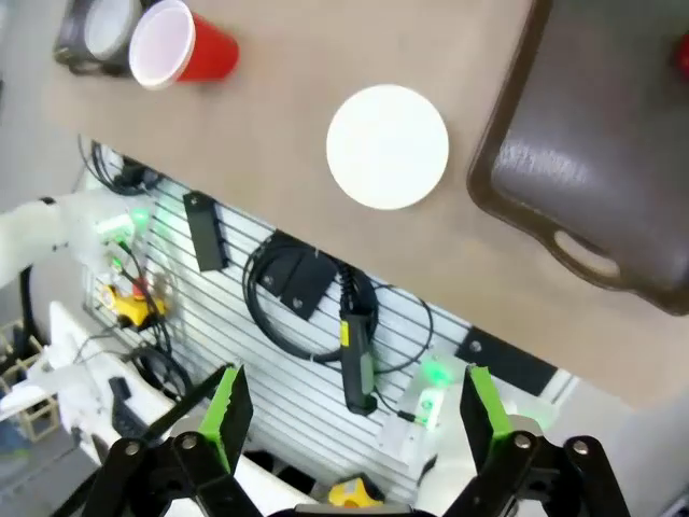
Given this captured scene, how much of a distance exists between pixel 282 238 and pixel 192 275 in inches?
9.24

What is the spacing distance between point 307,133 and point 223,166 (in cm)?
12.3

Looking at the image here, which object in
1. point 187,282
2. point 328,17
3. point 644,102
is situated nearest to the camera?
point 644,102

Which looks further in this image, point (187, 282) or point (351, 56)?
point (187, 282)

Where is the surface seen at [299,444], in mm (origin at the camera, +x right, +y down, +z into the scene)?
(-104, 365, 747)

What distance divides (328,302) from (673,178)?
0.513 m

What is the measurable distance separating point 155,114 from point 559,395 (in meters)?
0.734

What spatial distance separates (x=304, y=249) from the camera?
59.9 centimetres

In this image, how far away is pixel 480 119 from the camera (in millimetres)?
351

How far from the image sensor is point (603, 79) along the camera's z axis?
0.292 m

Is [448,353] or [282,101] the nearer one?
[282,101]

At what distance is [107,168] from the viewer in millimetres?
684

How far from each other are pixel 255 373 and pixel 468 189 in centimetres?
55.6

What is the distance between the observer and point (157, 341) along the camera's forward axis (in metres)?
0.754

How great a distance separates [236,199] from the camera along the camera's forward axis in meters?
0.468

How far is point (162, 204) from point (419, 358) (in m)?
0.555

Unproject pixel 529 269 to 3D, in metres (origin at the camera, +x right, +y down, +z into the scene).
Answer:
(0.184, 0.002, 0.373)

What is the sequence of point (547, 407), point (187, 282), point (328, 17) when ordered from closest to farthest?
point (328, 17) < point (547, 407) < point (187, 282)

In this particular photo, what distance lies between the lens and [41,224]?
0.534m

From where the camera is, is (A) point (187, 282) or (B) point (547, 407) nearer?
(B) point (547, 407)

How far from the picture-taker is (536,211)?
1.157 ft

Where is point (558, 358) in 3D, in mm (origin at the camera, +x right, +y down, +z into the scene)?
(231, 101, 384)

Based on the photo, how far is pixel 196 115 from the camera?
455 millimetres
